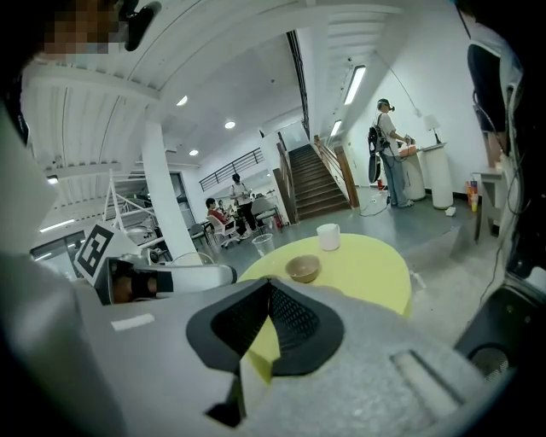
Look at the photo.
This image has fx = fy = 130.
What depth does the camera see the spot at pixel column 181, row 259 at in meters? Round it. Digits only.
1.4
How far is the spot at pixel column 336, row 154 from me, looking through this camera in meters? Round it. Digits only.
2.3
Kindly provide the distance between the spot at pixel column 336, row 154 and the spot at pixel column 286, row 142. Measure in meters. Round it. Digits only.
5.3
Quick one: depth of the spot at pixel column 300, row 270 in meters? Round it. Digits only.
0.4
